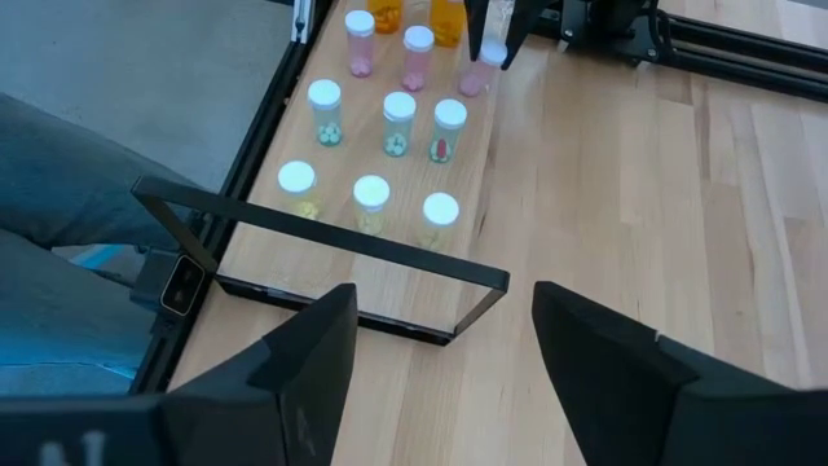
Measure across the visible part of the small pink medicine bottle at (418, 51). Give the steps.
Physical size ~ 6.4 cm
Endpoints: (417, 90), (419, 26)
Apparent size = sqrt((419 - 417)**2 + (90 - 26)**2) = 64 px
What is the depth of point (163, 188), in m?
0.223
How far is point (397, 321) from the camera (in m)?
0.340
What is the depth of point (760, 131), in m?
0.518
